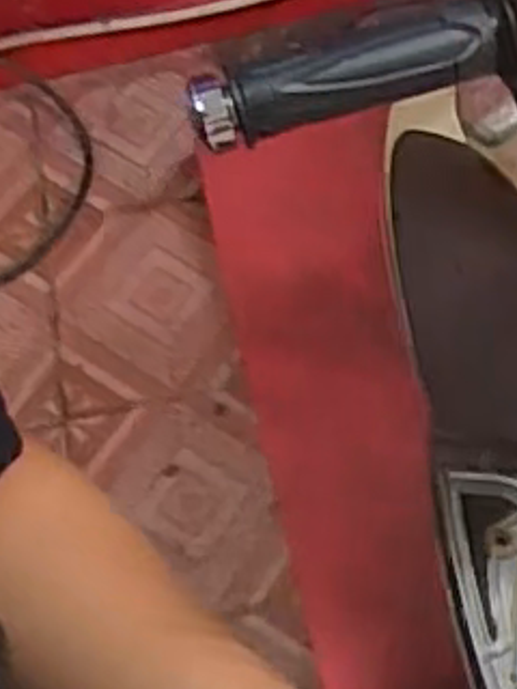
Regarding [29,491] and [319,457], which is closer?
[29,491]

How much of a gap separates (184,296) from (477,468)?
23.81 inches

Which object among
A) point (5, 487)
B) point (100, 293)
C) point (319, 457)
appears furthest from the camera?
point (100, 293)

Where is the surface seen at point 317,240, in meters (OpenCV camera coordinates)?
(0.076, -0.133, 1.540)

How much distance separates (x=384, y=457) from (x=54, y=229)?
0.60 m

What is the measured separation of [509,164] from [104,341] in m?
1.08

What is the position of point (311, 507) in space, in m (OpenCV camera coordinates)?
(0.066, 0.198, 1.504)

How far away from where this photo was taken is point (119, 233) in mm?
1697

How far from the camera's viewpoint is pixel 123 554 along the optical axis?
1.455 feet

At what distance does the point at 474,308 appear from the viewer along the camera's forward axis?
2.805ft

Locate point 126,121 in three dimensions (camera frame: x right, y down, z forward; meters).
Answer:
(-0.191, -0.323, 1.766)

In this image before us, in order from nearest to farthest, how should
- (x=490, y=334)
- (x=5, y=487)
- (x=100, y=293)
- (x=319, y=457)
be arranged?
(x=5, y=487)
(x=490, y=334)
(x=319, y=457)
(x=100, y=293)

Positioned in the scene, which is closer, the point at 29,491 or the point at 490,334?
the point at 29,491

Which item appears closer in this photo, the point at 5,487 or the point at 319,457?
the point at 5,487

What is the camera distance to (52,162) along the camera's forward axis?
1.75m

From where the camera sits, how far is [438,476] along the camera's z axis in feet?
3.73

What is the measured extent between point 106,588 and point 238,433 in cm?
113.7

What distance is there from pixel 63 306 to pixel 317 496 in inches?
17.62

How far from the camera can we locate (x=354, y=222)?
1.52m

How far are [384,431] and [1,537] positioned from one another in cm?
103.5

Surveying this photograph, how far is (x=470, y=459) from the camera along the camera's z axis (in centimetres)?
112.0

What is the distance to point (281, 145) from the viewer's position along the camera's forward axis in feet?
5.13

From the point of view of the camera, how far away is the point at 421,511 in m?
1.43
